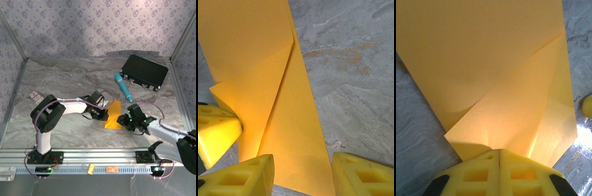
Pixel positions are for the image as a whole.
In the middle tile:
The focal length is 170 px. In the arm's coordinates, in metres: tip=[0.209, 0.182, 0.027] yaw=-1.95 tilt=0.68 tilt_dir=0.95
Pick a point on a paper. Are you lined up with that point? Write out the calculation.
Paper: pixel (292, 123)
Where the gripper would land, going straight down: (317, 149)
Error right in the image ≈ -0.019 m
Error up in the image ≈ 0.013 m
Image right, in the arm's axes = (cos(yaw), sin(yaw)) = (cos(-1.95), sin(-1.95)) = (-0.370, -0.929)
Image up, in the arm's axes = (-sin(yaw), cos(yaw)) = (0.929, -0.370)
Move = error right × image right + error up × image up = -0.019 × (-0.370, -0.929) + 0.013 × (0.929, -0.370) = (0.019, 0.013) m
New position = tip + move = (0.209, 0.182) + (0.019, 0.013) = (0.228, 0.195) m
Length of the move = √(0.019² + 0.013²) = 0.023 m
Lined up (within 0.02 m)? 0.023 ≥ 0.02, so no
